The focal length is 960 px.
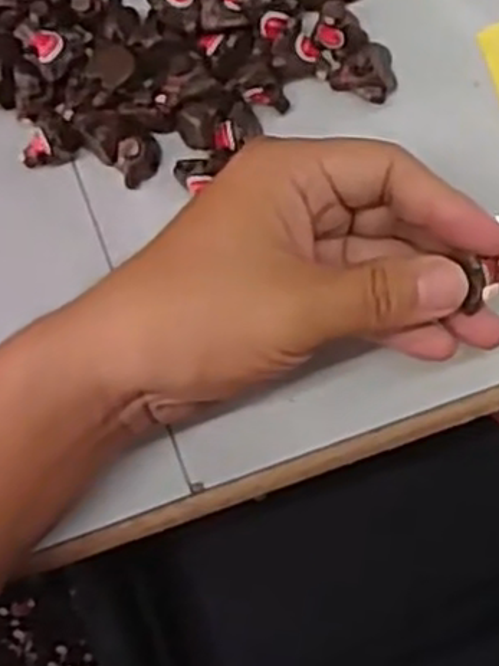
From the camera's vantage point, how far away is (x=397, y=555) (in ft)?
1.799

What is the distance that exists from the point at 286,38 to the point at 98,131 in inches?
3.19

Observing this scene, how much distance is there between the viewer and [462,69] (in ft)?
1.181

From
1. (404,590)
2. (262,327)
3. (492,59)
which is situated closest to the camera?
(262,327)

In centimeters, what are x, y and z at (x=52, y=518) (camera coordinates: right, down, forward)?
(-7.2, 6.8, 36.3)

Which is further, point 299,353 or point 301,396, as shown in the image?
point 301,396

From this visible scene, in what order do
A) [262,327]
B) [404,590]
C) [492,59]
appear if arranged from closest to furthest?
1. [262,327]
2. [492,59]
3. [404,590]

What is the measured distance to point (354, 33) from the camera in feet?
1.184

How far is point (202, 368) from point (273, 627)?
11.83 inches

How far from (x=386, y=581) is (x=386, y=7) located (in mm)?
325

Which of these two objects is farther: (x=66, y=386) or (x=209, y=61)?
(x=209, y=61)

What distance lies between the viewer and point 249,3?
36.1 cm

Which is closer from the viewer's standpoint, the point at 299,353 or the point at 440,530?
the point at 299,353

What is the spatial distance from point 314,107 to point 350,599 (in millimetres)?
302

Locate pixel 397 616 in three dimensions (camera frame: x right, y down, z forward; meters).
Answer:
(0.084, 0.161, 0.543)

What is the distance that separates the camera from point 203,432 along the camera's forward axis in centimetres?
38.7

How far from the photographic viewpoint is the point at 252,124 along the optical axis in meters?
0.372

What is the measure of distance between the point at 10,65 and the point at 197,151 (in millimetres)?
79

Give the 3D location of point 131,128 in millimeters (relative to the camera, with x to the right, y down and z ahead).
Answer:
(-45, -80, 382)

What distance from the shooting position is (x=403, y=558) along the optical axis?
54.8cm

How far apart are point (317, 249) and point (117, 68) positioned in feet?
0.347

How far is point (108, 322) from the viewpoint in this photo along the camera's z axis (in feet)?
1.015

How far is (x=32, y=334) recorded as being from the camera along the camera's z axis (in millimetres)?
325
